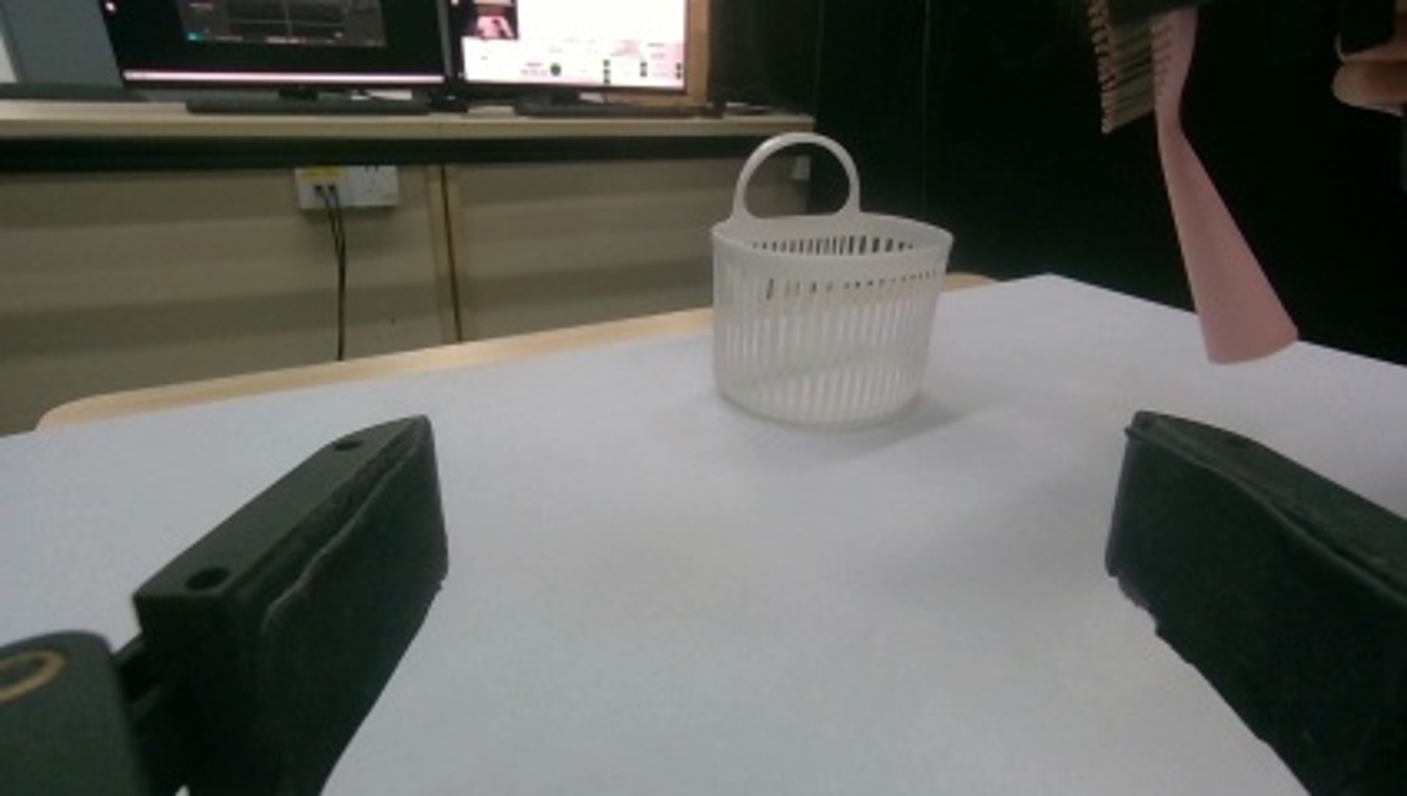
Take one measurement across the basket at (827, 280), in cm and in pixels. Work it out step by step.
Actual size ≈ 11.7 cm
Opposite edges: (715, 260), (932, 305)
Apparent size = √((932 − 715)² + (305 − 260)²) = 222 px
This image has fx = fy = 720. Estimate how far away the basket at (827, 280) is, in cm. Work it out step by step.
Depth = focal length × actual size ÷ apparent size = 720 × 11.7 ÷ 222 = 37.9 cm
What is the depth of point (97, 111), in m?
1.189
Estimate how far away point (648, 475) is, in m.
0.335
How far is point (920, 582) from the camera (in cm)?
27.4
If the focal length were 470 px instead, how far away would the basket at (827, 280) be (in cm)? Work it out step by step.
Depth = focal length × actual size ÷ apparent size = 470 × 11.7 ÷ 222 = 24.8 cm
